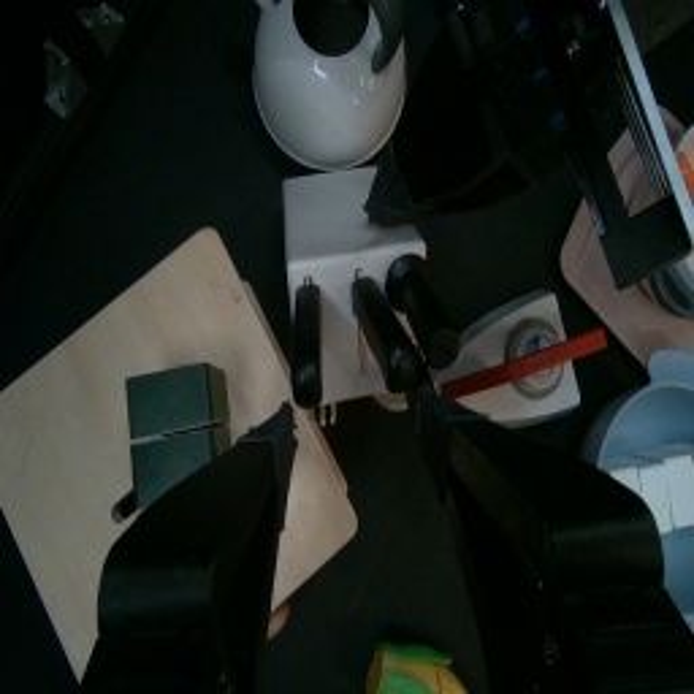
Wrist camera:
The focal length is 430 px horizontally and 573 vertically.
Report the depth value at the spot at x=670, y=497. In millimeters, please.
~283 mm
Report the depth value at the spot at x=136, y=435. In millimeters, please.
~181 mm
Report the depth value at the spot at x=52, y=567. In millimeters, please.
~208 mm
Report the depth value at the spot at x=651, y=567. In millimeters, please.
~72 mm
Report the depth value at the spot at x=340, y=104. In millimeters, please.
~302 mm
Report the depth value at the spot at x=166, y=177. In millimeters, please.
~334 mm
